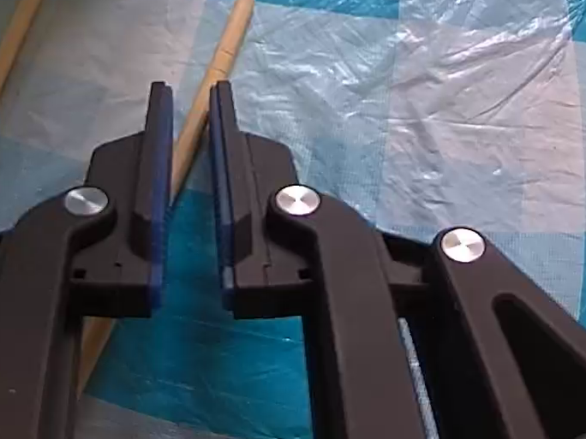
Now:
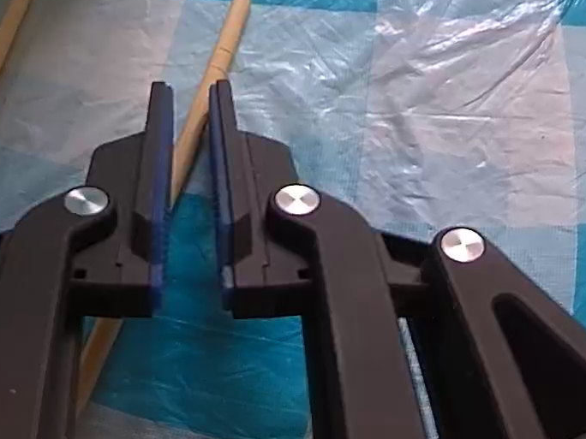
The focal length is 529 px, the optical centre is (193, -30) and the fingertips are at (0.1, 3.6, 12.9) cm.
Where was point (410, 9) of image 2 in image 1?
[431, 18]
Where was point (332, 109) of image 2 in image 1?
[355, 112]
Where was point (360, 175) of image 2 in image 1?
[382, 179]
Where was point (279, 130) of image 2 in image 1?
[303, 132]
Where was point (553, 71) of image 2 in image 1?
[564, 84]
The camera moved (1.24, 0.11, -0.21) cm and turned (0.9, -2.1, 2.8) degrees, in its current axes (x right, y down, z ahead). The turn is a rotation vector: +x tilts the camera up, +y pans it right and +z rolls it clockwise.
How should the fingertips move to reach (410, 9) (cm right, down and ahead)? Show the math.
Same point in image 1: (431, 18)
Lens distortion: too large to triangulate
Estimated depth ≈ 13.6 cm
Right of the camera ≈ 6.0 cm
Down from the camera ≈ 1.1 cm
Offset = (right, down, depth) - fingertips = (6.0, 1.1, 13.6) - (0.1, 3.6, 12.9) = (5.9, -2.5, 0.7) cm
Would closing now pinch that exact spot? no
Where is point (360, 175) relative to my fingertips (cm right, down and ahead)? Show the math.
Same point in image 1: (382, 179)
Lens distortion: too large to triangulate
Estimated depth ≈ 11.1 cm
Right of the camera ≈ 3.9 cm
Down from the camera ≈ 4.7 cm
Offset = (right, down, depth) - fingertips = (3.9, 4.7, 11.1) - (0.1, 3.6, 12.9) = (3.8, 1.1, -1.8) cm
Would closing now pinch that exact spot? maybe
